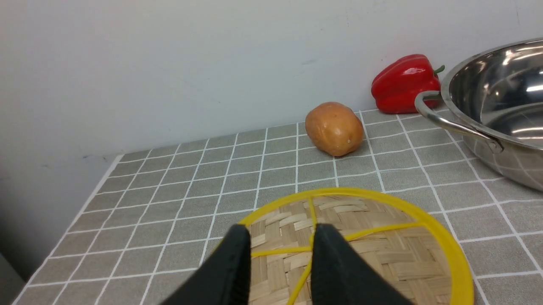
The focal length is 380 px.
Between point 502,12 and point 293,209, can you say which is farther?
point 502,12

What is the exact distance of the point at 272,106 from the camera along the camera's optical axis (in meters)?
0.558

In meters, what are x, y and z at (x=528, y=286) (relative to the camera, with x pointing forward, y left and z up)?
(0.279, -0.186, -0.094)

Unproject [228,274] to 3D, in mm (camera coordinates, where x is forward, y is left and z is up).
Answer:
(84, 10, -26)

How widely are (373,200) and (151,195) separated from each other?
27.6 cm

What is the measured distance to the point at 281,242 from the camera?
327 millimetres

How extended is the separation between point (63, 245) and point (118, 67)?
0.245 meters

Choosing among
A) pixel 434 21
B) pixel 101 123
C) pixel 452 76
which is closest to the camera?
pixel 452 76

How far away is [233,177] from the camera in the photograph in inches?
18.68

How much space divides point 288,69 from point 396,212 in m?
0.266

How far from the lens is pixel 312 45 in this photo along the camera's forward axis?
0.507 m

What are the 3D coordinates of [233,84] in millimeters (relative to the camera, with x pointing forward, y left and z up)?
(540, 56, 102)

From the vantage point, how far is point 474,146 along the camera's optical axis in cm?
36.8

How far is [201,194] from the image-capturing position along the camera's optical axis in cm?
46.1

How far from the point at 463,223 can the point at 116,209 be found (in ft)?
1.259

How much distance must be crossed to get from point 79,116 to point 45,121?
0.185 ft

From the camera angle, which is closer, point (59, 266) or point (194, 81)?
point (59, 266)

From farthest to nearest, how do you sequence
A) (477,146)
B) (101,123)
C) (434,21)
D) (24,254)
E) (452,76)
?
1. (24,254)
2. (101,123)
3. (434,21)
4. (452,76)
5. (477,146)

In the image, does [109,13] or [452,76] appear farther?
[109,13]

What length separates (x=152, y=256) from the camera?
0.387 m

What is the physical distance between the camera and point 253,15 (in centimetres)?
48.7

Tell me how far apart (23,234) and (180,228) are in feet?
1.575

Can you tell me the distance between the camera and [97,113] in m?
0.573
